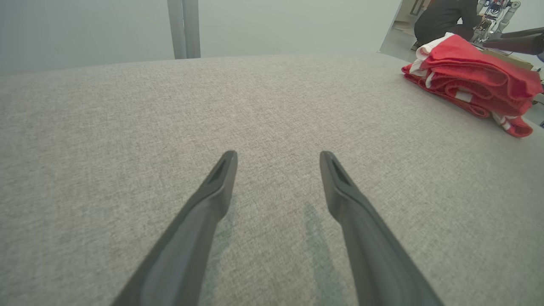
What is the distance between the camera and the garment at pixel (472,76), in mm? 259
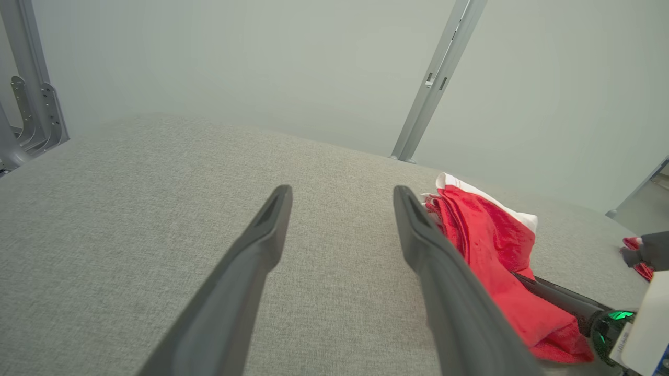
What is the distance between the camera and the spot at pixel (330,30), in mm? 623
